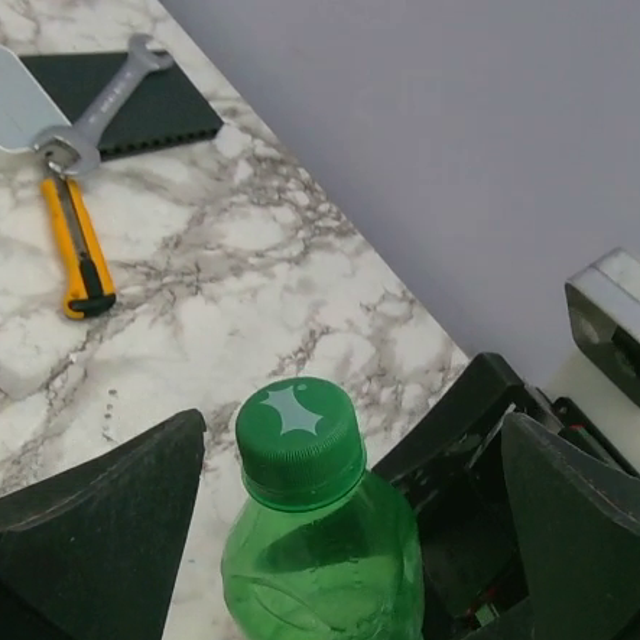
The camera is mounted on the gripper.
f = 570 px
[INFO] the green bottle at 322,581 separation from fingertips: 1.6 in
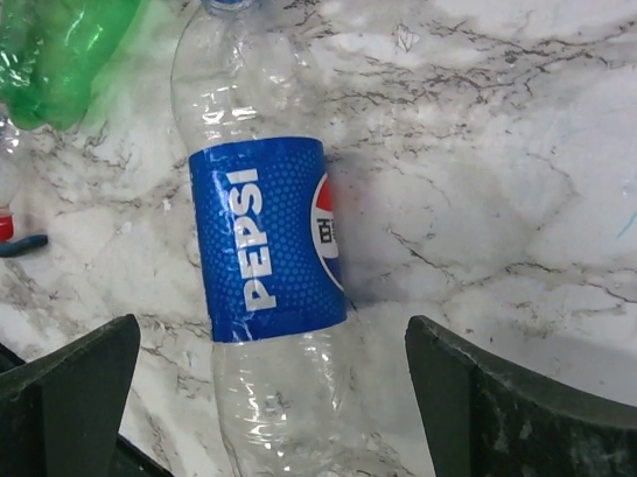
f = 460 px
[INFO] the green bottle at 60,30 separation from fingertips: 8.0 in
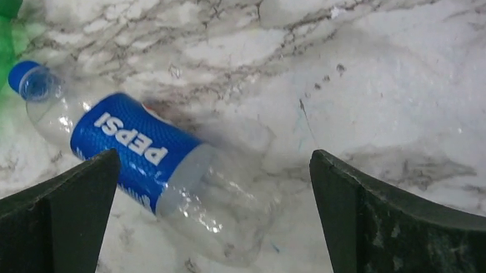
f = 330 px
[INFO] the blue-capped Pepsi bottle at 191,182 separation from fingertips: 2.2 in
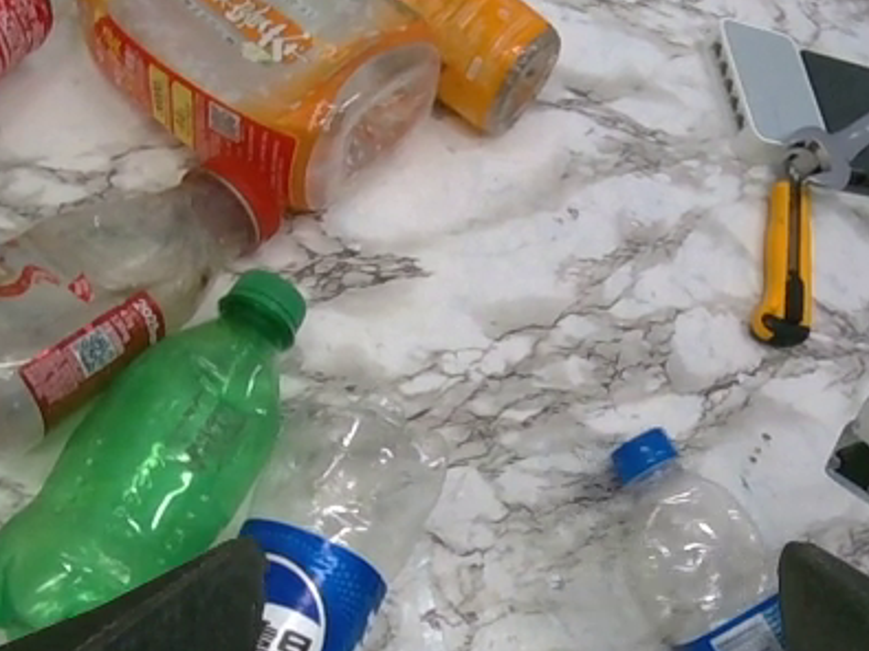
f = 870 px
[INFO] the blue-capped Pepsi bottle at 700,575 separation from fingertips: 11.7 in
